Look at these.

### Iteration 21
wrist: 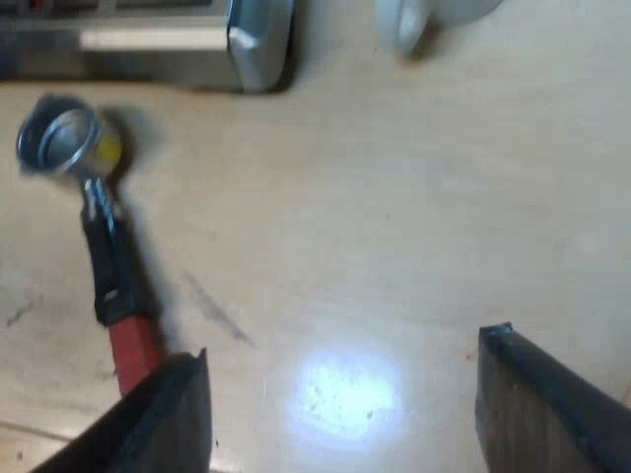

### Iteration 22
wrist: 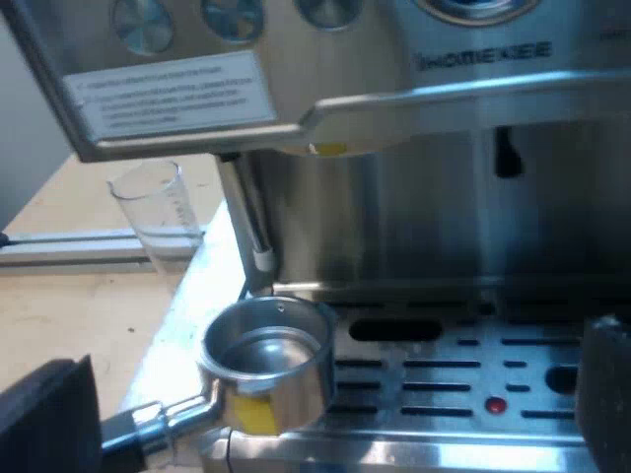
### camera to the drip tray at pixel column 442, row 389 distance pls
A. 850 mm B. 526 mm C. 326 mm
C. 326 mm

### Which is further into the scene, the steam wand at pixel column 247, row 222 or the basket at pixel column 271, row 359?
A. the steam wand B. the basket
A. the steam wand

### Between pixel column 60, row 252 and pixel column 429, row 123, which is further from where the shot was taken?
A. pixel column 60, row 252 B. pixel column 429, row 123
A. pixel column 60, row 252

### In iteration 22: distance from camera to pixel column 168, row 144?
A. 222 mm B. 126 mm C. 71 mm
A. 222 mm

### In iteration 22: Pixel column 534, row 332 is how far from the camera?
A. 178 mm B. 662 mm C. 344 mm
C. 344 mm

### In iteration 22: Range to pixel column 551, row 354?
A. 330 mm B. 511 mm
A. 330 mm

